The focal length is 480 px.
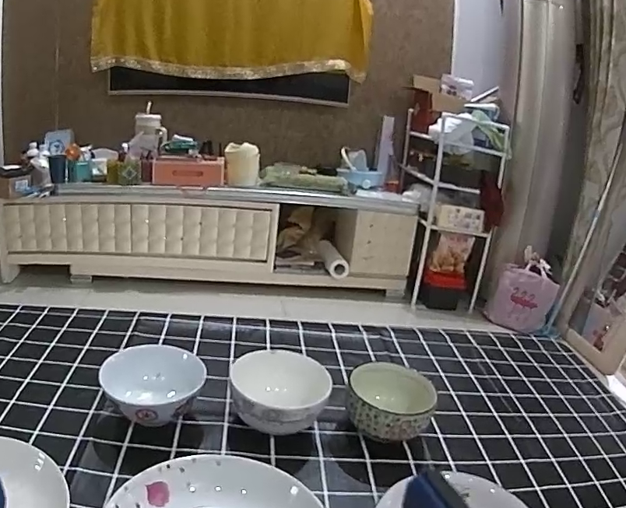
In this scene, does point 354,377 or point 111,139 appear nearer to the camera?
point 354,377

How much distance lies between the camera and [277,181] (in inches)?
74.62

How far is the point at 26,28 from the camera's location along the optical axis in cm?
173.1

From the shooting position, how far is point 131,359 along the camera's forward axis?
498 millimetres

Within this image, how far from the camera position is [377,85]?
2105 mm

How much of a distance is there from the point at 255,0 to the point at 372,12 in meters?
0.532

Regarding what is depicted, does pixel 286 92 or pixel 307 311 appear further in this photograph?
pixel 286 92

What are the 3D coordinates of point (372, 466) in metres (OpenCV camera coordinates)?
(0.070, 0.215, 0.459)

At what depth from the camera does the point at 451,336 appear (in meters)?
0.790

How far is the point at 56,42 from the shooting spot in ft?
5.856

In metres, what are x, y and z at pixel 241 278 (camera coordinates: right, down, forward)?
(-0.288, 0.098, 1.916)

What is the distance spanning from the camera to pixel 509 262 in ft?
6.601

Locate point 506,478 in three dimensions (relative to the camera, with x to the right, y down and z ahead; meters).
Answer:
(0.232, 0.237, 0.466)

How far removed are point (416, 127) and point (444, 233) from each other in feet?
1.676

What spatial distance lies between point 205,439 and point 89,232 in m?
1.513

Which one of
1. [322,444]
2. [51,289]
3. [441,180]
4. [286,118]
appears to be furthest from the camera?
[286,118]

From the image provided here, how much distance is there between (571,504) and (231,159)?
64.05 inches

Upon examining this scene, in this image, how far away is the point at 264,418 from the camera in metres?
0.449

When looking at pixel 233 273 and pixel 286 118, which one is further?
pixel 286 118

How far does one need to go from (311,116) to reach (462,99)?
69.4 centimetres

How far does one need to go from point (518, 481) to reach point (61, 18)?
2.280 m

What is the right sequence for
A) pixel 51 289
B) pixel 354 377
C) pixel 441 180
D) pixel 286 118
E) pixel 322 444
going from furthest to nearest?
pixel 286 118, pixel 441 180, pixel 51 289, pixel 354 377, pixel 322 444

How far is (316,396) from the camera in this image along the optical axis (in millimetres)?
509
